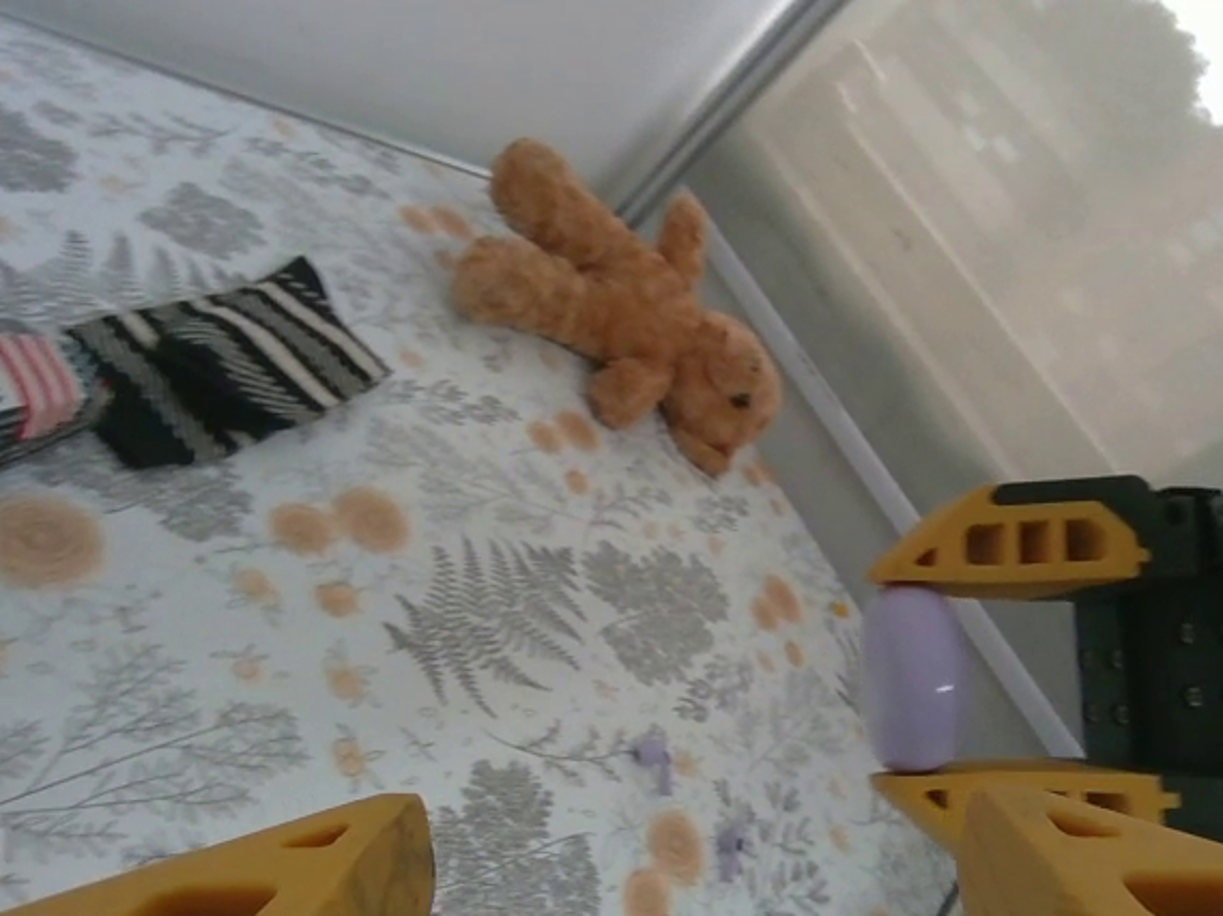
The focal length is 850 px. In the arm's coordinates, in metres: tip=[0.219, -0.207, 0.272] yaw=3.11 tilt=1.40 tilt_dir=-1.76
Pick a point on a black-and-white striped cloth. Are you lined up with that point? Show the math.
Black-and-white striped cloth: pixel (207, 375)
Spot straight below the gripper: below the picture
Offset right in the picture ≈ -0.099 m
Offset up in the picture ≈ 0.295 m
Picture right, in the arm's axes = (cos(yaw), sin(yaw)) = (cos(3.11), sin(3.11)) = (-1.000, 0.032)
Picture up, in the arm's axes = (-sin(yaw), cos(yaw)) = (-0.032, -1.000)
Move = offset right × picture right + offset up × picture up = -0.099 × (-1.000, 0.032) + 0.295 × (-0.032, -1.000) = (0.090, -0.298) m
New position = tip + move = (0.219, -0.207) + (0.090, -0.298) = (0.309, -0.505) m
Length of the move = √(0.090² + (-0.298)²) = 0.311 m
Lined up (within 0.02 m)? 0.311 ≥ 0.02, so no
